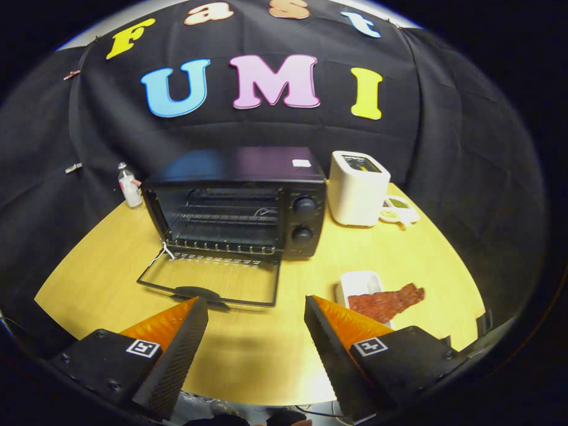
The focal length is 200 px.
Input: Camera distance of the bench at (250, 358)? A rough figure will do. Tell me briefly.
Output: About 21 cm from the camera.
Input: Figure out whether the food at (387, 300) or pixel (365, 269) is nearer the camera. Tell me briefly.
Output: I'd say the food at (387, 300).
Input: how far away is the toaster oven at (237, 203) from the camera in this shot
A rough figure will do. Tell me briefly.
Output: That's 47 cm.
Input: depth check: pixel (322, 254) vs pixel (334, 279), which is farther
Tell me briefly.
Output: Probably pixel (322, 254).
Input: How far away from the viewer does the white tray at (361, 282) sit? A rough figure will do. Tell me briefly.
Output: It's about 31 cm away.
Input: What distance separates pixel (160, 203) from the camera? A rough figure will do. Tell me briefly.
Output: I'd say 33 cm.
